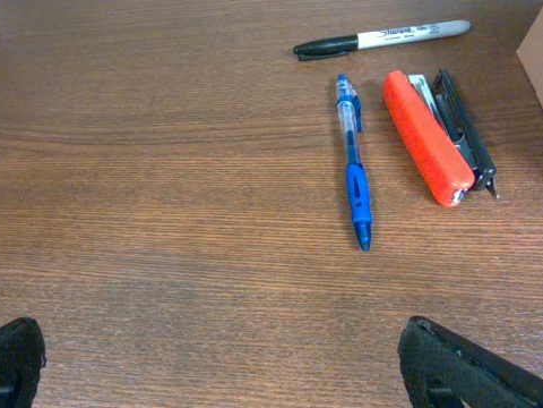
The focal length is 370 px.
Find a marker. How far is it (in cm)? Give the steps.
Pixel: (332, 47)
Endpoints: (296, 53), (470, 24)
Apparent size = sqrt((470 - 296)**2 + (53 - 24)**2) = 176 px
True size ~ 13.6 cm
Depth = focal length * true size / apparent size = 370 * 13.6 / 176 = 28.6 cm
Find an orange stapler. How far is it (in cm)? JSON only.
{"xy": [445, 169], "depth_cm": 20.5}
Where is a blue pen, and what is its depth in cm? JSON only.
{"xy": [350, 102], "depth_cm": 25.9}
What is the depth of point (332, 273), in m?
0.21
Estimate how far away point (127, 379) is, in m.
0.19
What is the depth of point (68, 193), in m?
0.27
